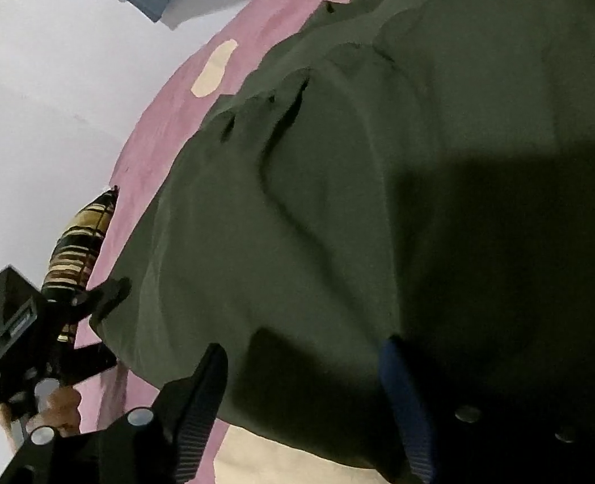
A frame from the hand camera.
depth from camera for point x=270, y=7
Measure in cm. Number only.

38.4

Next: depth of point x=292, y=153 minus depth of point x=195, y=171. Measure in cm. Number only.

-4.7

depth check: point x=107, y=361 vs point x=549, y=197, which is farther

point x=107, y=361

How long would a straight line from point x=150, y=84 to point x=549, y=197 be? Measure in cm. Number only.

107.6

